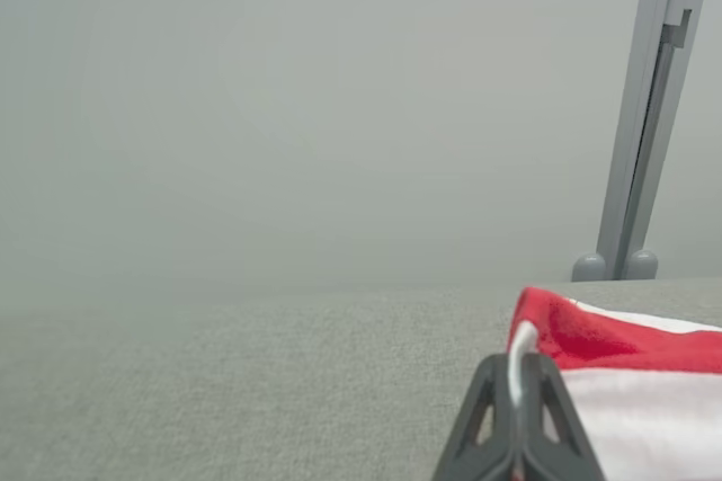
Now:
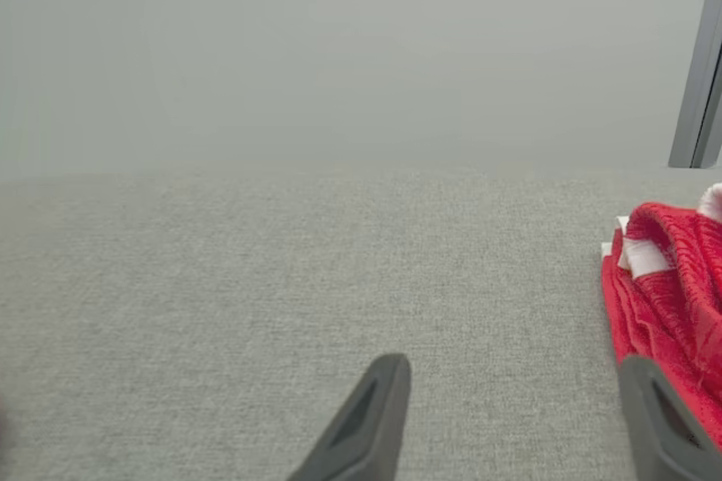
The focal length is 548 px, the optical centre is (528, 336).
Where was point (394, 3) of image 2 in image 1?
[296, 100]
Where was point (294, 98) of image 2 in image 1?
[184, 200]
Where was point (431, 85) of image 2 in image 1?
[341, 182]
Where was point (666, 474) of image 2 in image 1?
on the gripper
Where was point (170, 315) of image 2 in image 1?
out of view
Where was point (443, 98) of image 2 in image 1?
[355, 196]
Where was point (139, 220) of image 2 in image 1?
out of view
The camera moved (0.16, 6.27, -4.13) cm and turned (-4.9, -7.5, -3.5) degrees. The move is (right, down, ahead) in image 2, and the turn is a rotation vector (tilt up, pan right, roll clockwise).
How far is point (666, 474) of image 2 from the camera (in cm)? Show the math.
Same point in image 1: it moves with the camera, so can't triangulate
Depth by eye ≈ 7.9 cm
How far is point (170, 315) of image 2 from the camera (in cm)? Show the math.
Same point in image 1: out of view, so can't triangulate
Depth by eye ≈ 21.4 cm
